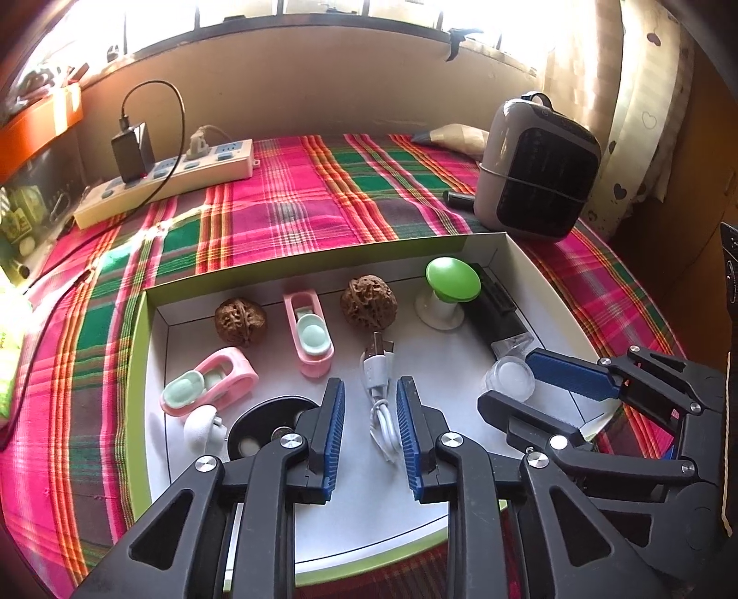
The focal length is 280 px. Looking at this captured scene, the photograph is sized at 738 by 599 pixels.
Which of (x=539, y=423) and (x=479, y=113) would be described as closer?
(x=539, y=423)

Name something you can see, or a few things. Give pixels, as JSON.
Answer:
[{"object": "coiled white USB cable", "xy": [378, 392]}]

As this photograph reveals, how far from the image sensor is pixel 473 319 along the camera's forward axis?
0.169 meters

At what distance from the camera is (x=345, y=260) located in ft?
0.521

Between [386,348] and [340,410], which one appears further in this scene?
[386,348]

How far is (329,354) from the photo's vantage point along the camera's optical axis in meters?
0.129

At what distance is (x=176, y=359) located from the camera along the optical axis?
134 mm

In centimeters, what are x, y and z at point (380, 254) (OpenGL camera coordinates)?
(0.7, 3.5, -16.4)

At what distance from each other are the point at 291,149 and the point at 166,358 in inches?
12.51

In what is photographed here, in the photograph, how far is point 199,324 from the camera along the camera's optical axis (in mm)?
150

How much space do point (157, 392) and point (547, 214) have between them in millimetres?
321

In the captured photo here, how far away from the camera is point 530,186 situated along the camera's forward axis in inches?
7.76

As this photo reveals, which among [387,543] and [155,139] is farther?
[155,139]

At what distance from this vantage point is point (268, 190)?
0.251 m

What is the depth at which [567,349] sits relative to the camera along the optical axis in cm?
14.9

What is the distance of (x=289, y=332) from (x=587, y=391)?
16.8 cm

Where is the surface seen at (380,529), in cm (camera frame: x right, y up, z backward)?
(0.5, -9.5, -9.9)

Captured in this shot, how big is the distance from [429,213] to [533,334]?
14.1cm
